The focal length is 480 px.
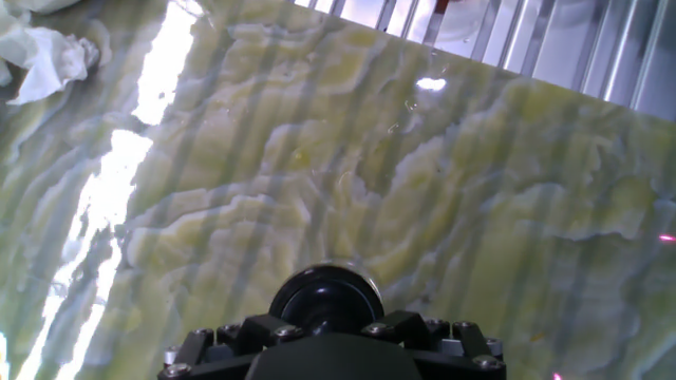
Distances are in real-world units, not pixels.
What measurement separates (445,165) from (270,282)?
164 mm

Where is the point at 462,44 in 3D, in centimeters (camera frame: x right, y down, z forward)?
(9.7, -11.3, 38.4)

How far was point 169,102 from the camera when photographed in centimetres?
39.4

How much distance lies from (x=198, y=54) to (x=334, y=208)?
17.1 centimetres

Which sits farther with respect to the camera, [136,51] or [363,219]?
[136,51]

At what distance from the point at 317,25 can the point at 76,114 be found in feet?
0.697

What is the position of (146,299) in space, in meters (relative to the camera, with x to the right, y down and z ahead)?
(-0.154, 0.089, 0.378)

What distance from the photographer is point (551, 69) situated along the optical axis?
1.239 feet

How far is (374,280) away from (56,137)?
11.26 inches

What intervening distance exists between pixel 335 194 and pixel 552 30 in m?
0.217

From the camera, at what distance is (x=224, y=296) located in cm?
37.4

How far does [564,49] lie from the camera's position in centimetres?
37.9

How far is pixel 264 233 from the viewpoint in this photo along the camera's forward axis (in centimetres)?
37.6

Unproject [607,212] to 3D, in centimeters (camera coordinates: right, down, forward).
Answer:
(20.0, 2.0, 36.0)

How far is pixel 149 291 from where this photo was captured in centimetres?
37.8

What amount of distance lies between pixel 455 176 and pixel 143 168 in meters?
0.251

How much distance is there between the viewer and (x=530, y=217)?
1.192 ft

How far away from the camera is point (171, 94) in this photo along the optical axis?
0.394m

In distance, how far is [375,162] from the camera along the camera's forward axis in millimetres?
377
